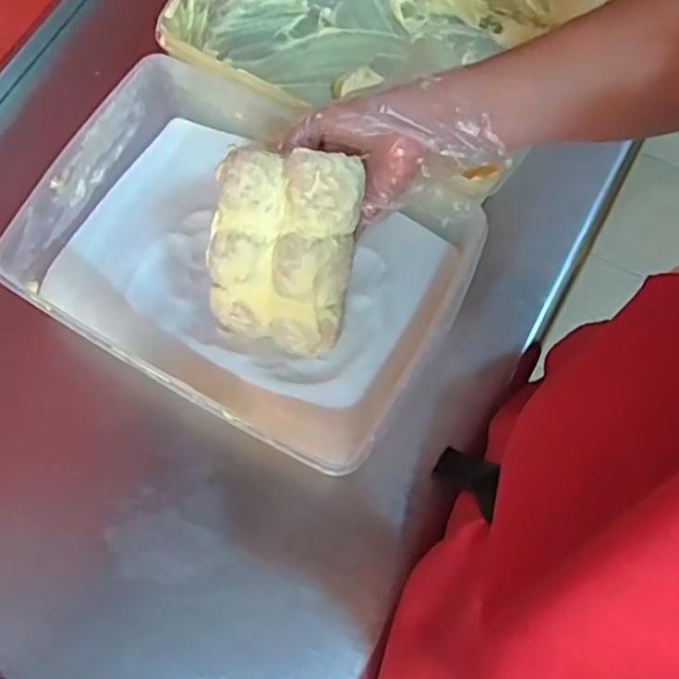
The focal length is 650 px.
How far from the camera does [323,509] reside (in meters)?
0.541

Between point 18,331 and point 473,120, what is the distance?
0.427 meters

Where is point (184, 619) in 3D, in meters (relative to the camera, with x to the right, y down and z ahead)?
(-0.124, 0.221, 0.506)

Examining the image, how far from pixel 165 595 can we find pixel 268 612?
8.3 centimetres

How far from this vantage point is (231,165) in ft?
1.532

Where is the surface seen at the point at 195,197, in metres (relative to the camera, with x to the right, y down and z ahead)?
(-0.132, -0.128, 0.577)

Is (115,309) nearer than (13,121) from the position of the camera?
Yes

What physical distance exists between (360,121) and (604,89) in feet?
0.510

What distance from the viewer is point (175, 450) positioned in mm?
542

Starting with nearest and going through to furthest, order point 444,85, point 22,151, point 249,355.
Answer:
1. point 444,85
2. point 249,355
3. point 22,151

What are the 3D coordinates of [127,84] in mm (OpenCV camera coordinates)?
(-188, -223, 557)

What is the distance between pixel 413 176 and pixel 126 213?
27.4 centimetres

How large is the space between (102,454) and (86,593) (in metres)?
0.110

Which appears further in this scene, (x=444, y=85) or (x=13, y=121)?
(x=13, y=121)

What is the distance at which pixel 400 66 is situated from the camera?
67.1 centimetres

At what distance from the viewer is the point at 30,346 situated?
0.571 m

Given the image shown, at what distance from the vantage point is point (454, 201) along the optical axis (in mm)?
529

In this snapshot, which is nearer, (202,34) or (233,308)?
(233,308)

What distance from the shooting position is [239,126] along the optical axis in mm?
594

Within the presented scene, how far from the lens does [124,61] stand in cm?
67.7

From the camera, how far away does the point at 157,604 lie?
0.506 metres

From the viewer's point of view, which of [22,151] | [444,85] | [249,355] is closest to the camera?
[444,85]

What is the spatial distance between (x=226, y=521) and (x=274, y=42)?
479 millimetres
